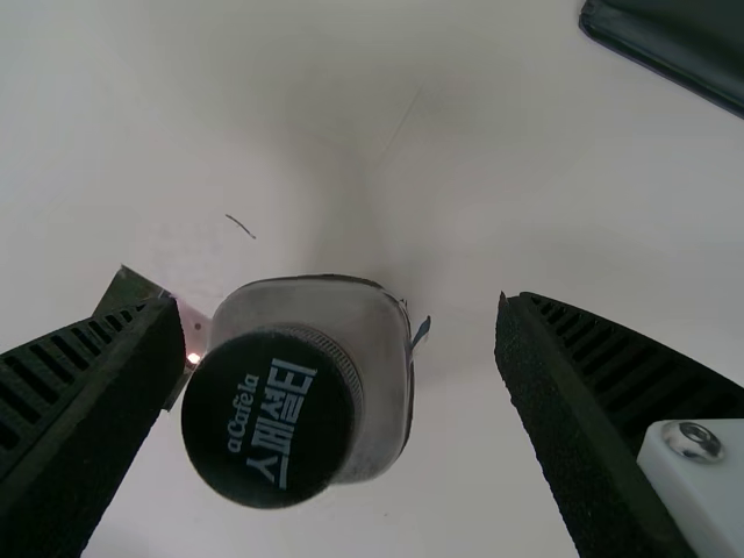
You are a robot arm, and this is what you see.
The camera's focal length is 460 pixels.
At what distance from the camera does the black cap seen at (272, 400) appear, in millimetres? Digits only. 95
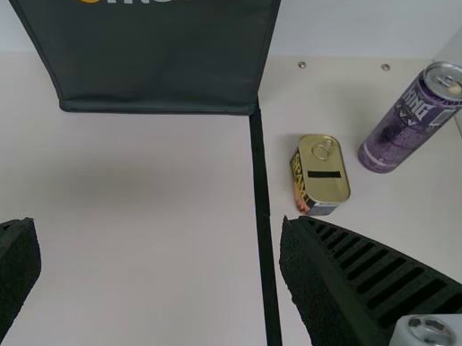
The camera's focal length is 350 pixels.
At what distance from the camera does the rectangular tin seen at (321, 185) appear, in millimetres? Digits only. 439
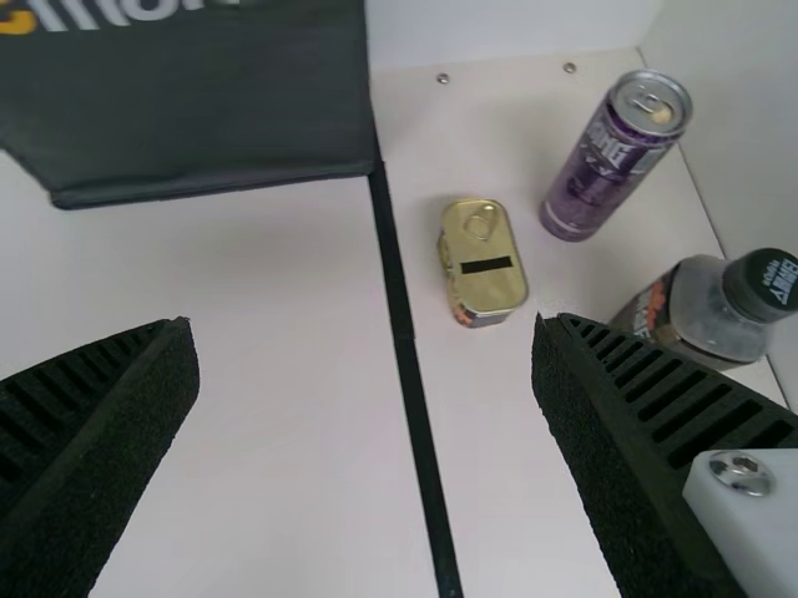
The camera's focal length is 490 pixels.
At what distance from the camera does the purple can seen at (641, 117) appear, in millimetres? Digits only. 321
